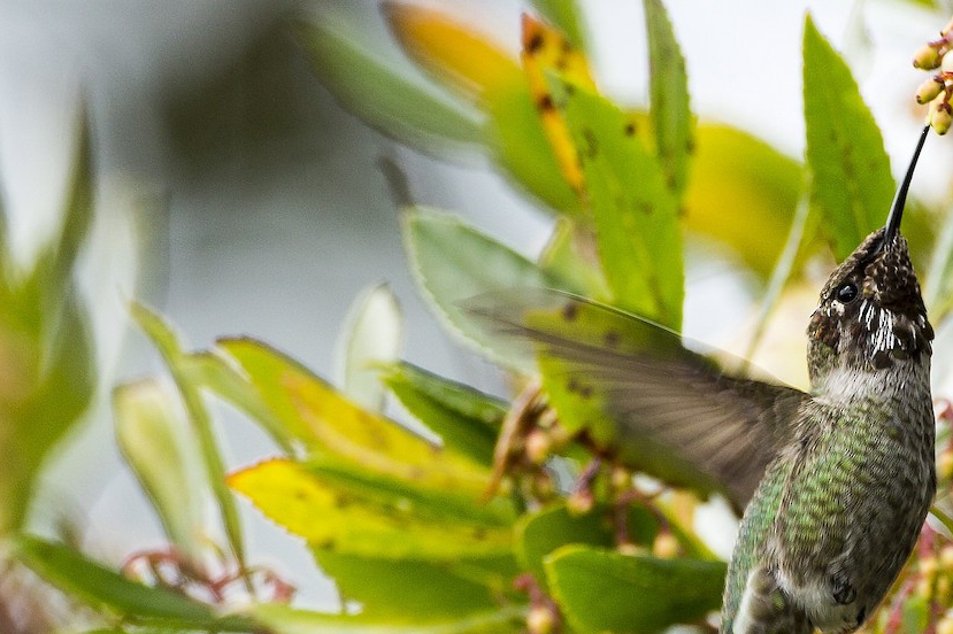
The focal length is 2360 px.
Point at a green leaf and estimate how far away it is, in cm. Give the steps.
Pixel: (374, 513)
Edges: (232, 486), (512, 539)
Span in pixels = √((512 − 232)² + (539 − 486)²) = 285 px
True span ≈ 4.1 cm
Distance = focal length × true span ÷ span in pixels = 2360 × 4.1 ÷ 285 = 34.0 cm
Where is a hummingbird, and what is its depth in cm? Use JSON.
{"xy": [796, 464], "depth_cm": 34.7}
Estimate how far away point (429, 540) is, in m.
0.34
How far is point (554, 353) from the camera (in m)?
0.32
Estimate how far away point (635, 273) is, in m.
0.34
